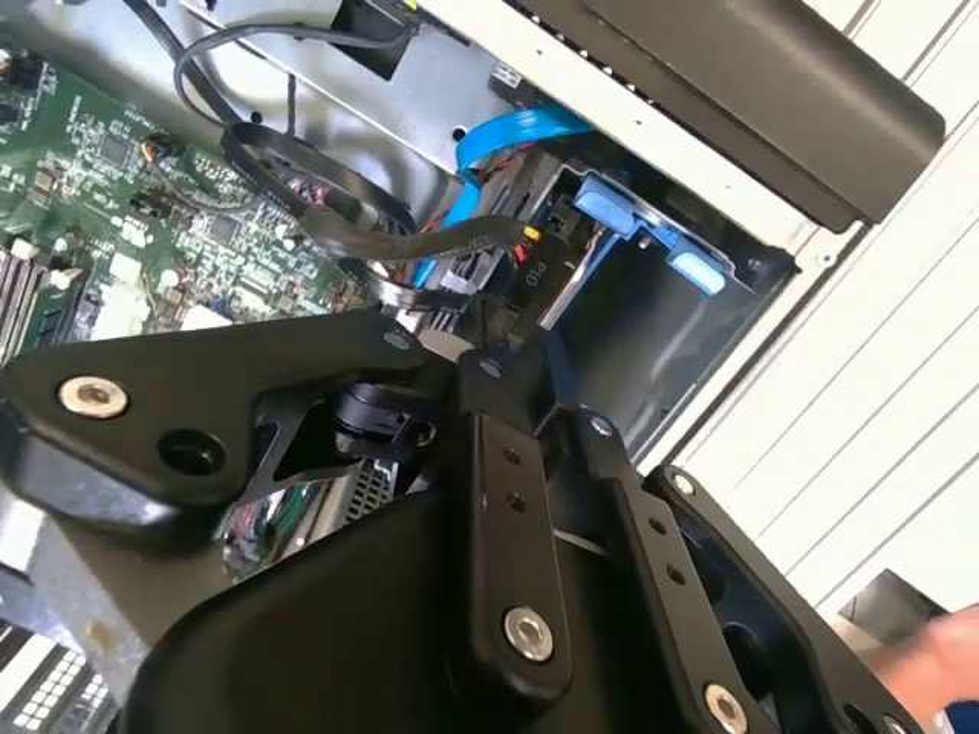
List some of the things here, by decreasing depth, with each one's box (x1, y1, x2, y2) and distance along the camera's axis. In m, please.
1. green circuit board: [0, 43, 363, 361], 0.295 m
2. black power cable: [122, 0, 240, 124], 0.267 m
3. black power cable: [173, 23, 411, 124], 0.197 m

